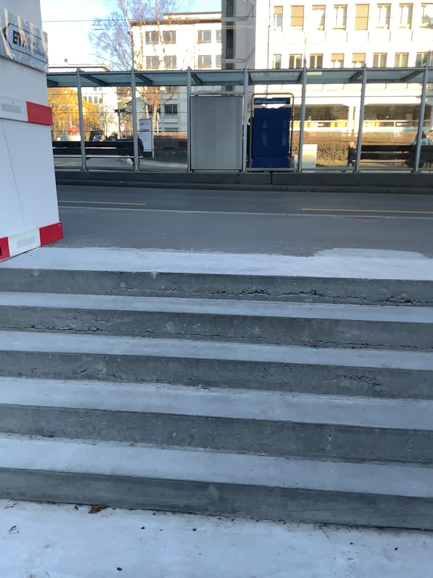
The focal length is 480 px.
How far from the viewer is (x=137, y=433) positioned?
2.35 metres

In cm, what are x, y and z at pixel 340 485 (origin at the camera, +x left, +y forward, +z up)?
(-54, 208, -88)

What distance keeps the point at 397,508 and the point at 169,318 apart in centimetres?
153

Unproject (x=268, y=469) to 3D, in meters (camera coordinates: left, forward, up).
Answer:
(-0.24, 2.15, -0.84)

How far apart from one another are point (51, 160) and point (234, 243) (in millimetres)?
1810

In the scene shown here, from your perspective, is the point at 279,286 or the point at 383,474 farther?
the point at 279,286

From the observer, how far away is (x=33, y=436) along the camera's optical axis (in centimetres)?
241

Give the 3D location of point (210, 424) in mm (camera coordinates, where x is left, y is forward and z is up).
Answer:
(29, 2352, -697)

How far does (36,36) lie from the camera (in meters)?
3.59

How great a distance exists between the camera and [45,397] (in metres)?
2.46

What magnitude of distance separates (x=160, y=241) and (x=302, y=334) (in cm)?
155

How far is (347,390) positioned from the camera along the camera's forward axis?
8.05 ft

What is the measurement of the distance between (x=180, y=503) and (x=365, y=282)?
5.44 feet

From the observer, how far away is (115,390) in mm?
2451

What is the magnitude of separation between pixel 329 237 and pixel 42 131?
246 cm

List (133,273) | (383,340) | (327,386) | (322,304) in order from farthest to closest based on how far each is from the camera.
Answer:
(133,273), (322,304), (383,340), (327,386)

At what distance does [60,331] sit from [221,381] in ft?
3.34

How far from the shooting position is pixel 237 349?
258 centimetres

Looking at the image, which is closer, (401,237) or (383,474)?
(383,474)

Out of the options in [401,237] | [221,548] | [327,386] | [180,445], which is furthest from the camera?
[401,237]

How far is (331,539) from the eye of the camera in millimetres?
1966

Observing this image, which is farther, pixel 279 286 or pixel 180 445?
pixel 279 286

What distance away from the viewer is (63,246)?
144 inches
